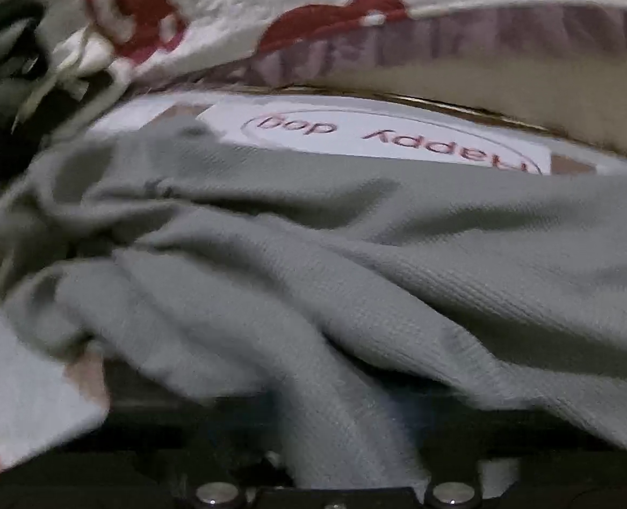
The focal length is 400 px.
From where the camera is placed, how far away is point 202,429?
76mm

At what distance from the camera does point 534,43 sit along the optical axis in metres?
0.28

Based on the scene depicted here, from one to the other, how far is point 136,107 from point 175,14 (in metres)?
0.14

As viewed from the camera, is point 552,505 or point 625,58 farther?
point 625,58

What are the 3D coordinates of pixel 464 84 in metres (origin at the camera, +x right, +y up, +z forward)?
(0.146, 0.172, 0.351)

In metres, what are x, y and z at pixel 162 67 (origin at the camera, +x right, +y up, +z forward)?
(-0.219, 0.273, 0.505)

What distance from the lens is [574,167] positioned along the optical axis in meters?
0.27

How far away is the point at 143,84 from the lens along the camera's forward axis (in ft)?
1.77

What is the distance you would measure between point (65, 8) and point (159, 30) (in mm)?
238

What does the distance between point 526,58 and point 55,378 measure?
17.22 inches

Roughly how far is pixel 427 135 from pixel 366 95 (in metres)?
0.11

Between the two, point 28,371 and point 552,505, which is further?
point 28,371

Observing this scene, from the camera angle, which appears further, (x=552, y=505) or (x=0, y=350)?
(x=0, y=350)

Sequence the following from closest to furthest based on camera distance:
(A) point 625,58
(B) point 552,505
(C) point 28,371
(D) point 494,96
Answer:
(B) point 552,505
(C) point 28,371
(A) point 625,58
(D) point 494,96

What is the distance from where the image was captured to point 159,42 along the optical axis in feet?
1.60

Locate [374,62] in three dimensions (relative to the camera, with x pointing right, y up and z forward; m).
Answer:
(0.061, 0.202, 0.379)

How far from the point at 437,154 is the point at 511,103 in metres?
0.12

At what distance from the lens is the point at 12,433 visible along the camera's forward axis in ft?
0.53

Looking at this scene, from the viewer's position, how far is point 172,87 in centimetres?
52.0

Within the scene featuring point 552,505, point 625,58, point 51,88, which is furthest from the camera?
point 51,88

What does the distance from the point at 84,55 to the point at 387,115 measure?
0.42m

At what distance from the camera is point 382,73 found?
385 millimetres

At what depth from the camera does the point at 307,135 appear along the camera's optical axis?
347mm
